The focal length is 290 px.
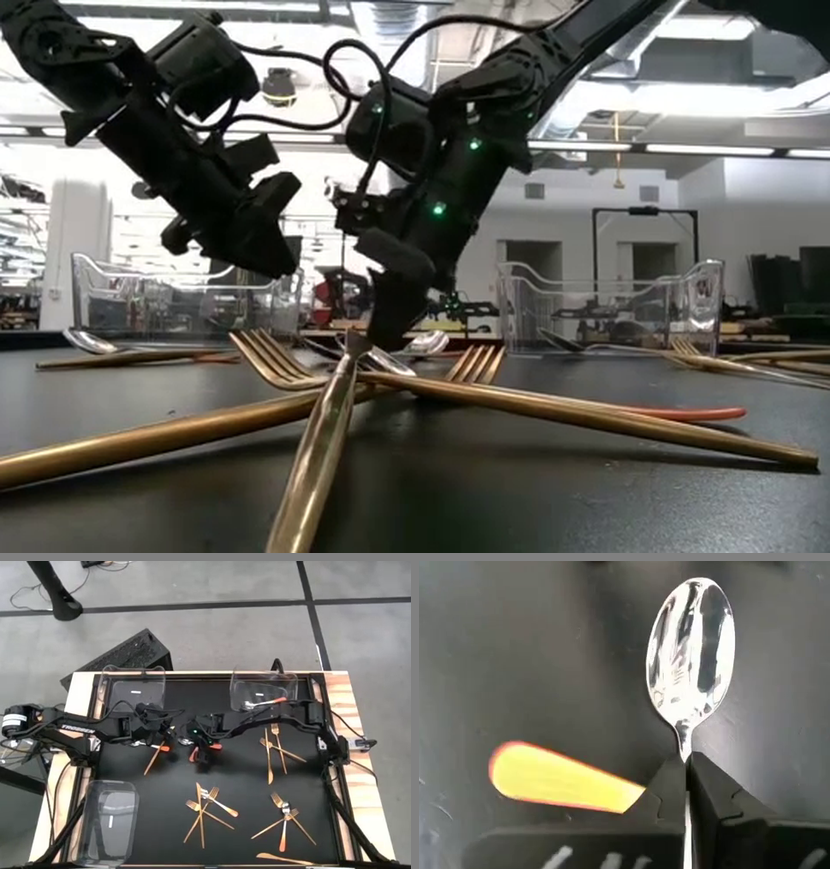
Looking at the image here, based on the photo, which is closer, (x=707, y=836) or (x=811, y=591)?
(x=707, y=836)

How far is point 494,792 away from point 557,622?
67mm

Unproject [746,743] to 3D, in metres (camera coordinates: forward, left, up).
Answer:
(0.103, -0.046, -0.011)

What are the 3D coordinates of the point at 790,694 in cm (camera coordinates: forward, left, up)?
(10.4, -6.4, 0.8)

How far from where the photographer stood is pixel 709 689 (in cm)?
10.5

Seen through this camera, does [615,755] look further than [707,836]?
Yes

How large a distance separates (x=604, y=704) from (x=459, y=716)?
54 millimetres

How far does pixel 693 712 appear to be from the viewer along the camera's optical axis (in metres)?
0.10

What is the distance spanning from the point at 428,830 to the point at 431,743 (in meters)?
0.03

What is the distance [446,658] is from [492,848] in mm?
101

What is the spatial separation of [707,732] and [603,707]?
0.132 ft

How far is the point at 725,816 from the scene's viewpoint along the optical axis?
5.9cm

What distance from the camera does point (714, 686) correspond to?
105mm

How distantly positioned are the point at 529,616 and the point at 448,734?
0.175 ft

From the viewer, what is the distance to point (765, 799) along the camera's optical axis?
0.10m

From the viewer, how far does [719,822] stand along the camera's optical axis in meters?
0.06

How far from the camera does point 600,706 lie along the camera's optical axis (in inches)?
4.29

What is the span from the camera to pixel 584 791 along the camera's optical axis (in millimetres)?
106

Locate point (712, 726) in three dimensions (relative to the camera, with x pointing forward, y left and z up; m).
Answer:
(0.105, -0.033, -0.004)

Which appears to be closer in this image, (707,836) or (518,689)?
(707,836)

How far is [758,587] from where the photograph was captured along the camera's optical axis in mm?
109
